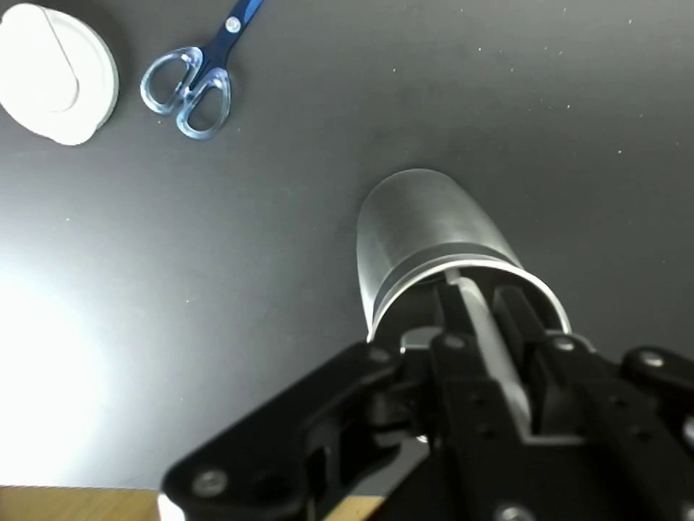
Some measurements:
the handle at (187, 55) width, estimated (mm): 32
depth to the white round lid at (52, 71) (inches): 14.8
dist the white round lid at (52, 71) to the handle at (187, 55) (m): 0.094
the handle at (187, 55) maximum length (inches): 2.0
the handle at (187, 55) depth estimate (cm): 38.6
